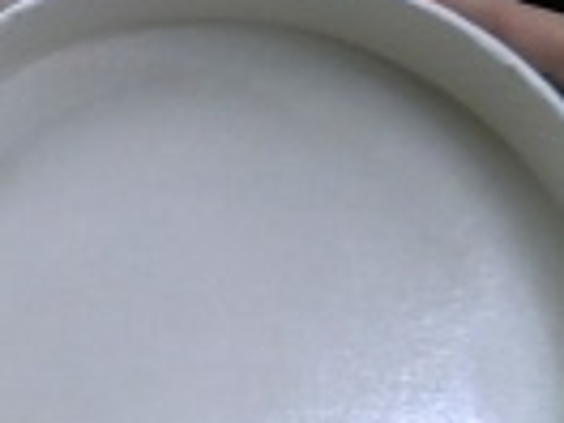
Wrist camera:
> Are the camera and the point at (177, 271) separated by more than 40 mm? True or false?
true
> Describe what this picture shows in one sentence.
It is a blurry close-up of a pale, round, rimmed surface, like the inside of a shallow dish or lid, with a shiny patch at the lower right and a bit of something pinkish-brown in the top right corner.
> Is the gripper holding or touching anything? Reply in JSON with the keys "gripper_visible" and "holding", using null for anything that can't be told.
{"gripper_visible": false, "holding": null}
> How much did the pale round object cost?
Can't tell from the photo.
